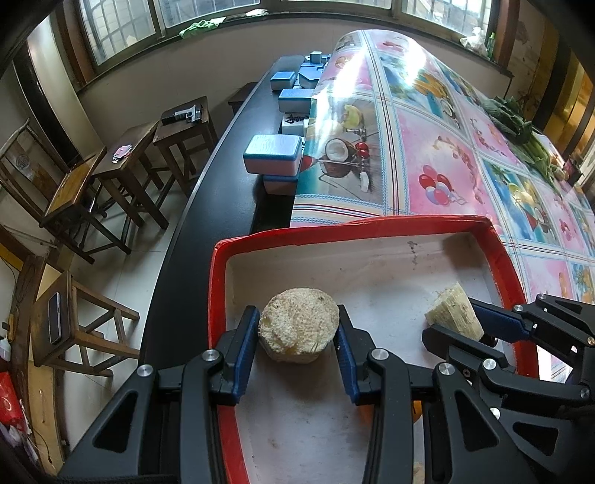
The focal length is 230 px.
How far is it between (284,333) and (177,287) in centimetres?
9.5

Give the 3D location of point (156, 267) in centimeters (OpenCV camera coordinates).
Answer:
(-70.3, 7.9, 100.7)

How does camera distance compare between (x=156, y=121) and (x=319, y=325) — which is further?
(x=156, y=121)

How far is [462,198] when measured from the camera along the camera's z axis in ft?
0.587

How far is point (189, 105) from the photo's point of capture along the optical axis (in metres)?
0.853

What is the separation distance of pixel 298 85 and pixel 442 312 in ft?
1.087

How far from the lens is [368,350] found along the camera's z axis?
0.270 ft

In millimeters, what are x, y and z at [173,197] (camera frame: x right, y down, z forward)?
(-735, -322, 1213)

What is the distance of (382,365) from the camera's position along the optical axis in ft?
0.233

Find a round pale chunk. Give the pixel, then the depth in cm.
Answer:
[299,330], 9.8 cm

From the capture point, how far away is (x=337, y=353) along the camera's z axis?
98 millimetres

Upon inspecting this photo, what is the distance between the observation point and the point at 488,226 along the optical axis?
131 mm

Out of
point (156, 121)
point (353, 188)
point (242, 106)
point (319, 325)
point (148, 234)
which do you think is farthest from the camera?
point (148, 234)

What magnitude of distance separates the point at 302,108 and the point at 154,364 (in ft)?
0.885

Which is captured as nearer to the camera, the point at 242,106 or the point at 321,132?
the point at 321,132

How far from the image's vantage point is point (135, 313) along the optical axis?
2.847ft

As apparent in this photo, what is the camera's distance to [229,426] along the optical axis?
3.29 inches

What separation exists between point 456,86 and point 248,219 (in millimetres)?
458
